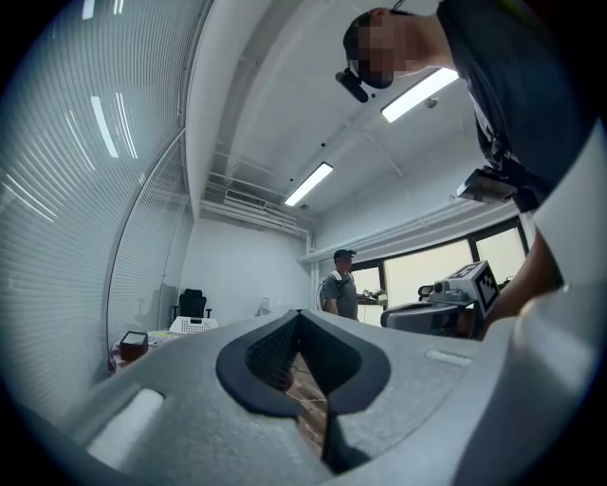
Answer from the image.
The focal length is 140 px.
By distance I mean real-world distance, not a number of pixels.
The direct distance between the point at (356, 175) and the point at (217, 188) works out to 2.93 m.
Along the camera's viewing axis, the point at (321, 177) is 2.10 m out.
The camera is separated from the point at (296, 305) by 3.48 m.
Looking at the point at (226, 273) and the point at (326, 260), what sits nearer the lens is the point at (226, 273).
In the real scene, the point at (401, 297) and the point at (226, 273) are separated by 3.58 m, point to point.
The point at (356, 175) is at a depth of 2.64 m.
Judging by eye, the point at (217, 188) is 2.74 m from the camera.
